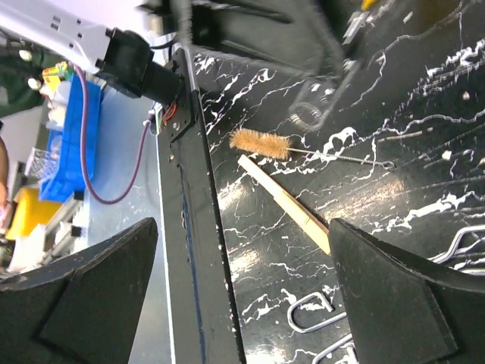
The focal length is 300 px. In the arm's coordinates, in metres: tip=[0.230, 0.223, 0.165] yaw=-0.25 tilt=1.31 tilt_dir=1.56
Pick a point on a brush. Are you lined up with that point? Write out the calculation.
Brush: pixel (271, 145)
Going straight down, the gripper lands at: (361, 252)
Error right in the picture: about -0.078 m
Error up in the picture: about 0.124 m
Picture right, in the arm's axes = (cos(yaw), sin(yaw)) = (cos(-0.25), sin(-0.25)) = (0.969, -0.247)
Picture up, in the arm's axes = (-sin(yaw), cos(yaw)) = (0.247, 0.969)
Move = error right * picture right + error up * picture up = -0.078 * (0.969, -0.247) + 0.124 * (0.247, 0.969) = (-0.045, 0.139) m
Target = tip + move = (0.230, 0.223) + (-0.045, 0.139) = (0.185, 0.362) m
Length of the move = sqrt((-0.045)^2 + 0.139^2) = 0.146 m
Lined up (within 0.02 m)? 0.146 >= 0.02, so no
